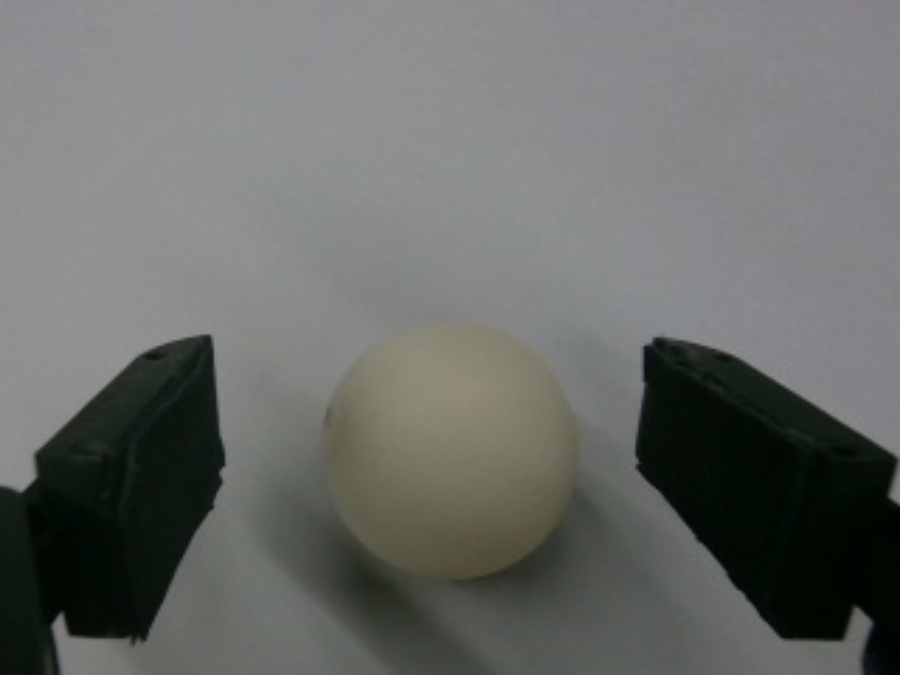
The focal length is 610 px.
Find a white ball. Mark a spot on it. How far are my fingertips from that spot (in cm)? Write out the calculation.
Where the fingertips would meet: pixel (427, 372), depth ~ 11.2 cm
White ball: pixel (451, 428), depth ~ 8.1 cm
Ahead = object depth - fingertip depth = 8.1 - 11.2 = -3.1 cm
Right of the fingertips ~ 0.1 cm
Down from the fingertips ~ 0.6 cm
Distance = sqrt(ahead**2 + right**2 + down**2) = sqrt((-3.1)**2 + 0.1**2 + 0.6**2) = 3.2 cm
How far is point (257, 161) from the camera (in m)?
0.154
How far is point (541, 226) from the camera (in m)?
0.145
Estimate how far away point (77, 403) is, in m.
0.122
